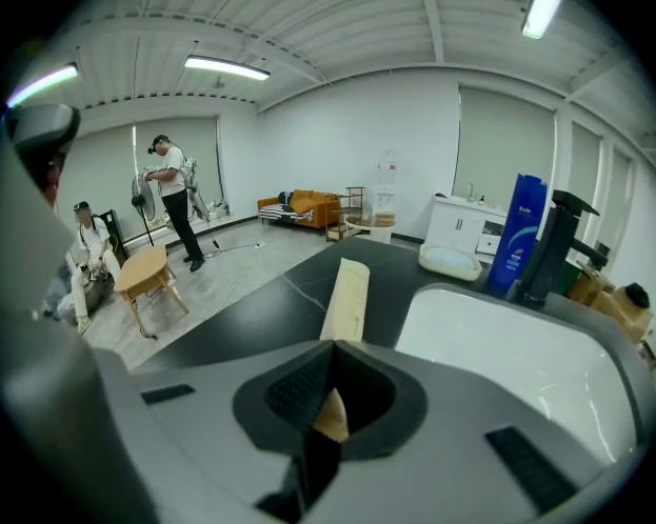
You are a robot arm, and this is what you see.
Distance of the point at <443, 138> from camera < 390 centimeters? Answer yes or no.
yes
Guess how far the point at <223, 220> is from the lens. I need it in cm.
340.3 centimeters
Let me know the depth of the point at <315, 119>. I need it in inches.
97.6 inches
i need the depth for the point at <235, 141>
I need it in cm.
291.6 centimeters
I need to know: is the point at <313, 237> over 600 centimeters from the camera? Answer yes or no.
no
